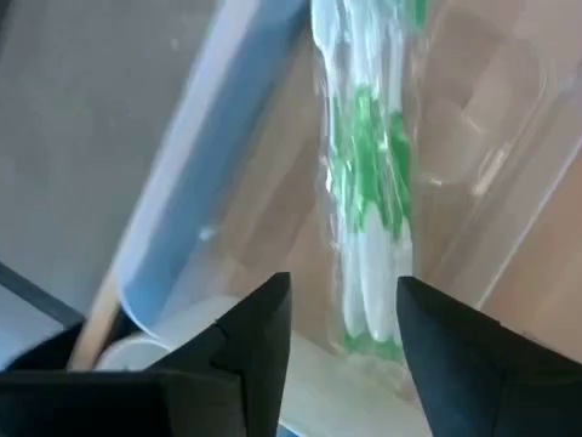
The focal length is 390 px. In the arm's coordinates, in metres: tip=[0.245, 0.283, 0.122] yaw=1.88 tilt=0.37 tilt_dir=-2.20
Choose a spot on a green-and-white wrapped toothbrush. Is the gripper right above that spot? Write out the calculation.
Green-and-white wrapped toothbrush: pixel (369, 206)
Spot straight below the gripper: (366, 257)
Gap right in the image: about 0.001 m
Gap up in the image: about 0.023 m
Image right, in the arm's axes = (cos(yaw), sin(yaw)) = (cos(1.88), sin(1.88)) = (-0.304, 0.953)
Image up, in the arm's axes = (-sin(yaw), cos(yaw)) = (-0.953, -0.304)
Move = gap right * image right + gap up * image up = 0.001 * (-0.304, 0.953) + 0.023 * (-0.953, -0.304) = (-0.022, -0.006) m
Target = tip + move = (0.245, 0.283) + (-0.022, -0.006) = (0.223, 0.277) m
Distance to move = sqrt((-0.022)^2 + (-0.006)^2) = 0.023 m
Lined up (within 0.02 m)? 0.023 >= 0.02, so no
